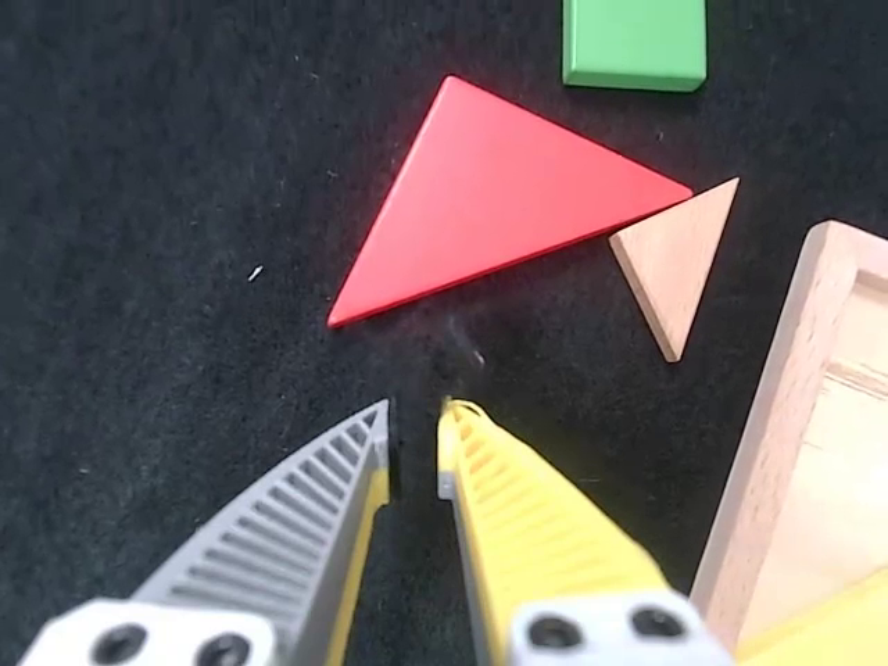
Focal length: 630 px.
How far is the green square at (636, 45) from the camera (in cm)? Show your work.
Real size: about 3.5 cm
Edge pixels: (564, 45), (705, 45)
Size in pixels = 705 - 564 = 141 px
Depth = focal length * real size / size in pixels = 630 * 3.5 / 141 = 15.6 cm
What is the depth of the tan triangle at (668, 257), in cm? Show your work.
Real size: about 2.4 cm
Edge pixels: (610, 239), (708, 271)
Size in pixels = sqrt((708 - 610)^2 + (271 - 239)^2) = 103 px
Depth = focal length * real size / size in pixels = 630 * 2.4 / 103 = 14.7 cm
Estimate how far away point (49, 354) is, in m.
0.15
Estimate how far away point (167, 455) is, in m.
0.15
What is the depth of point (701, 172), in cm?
16.2
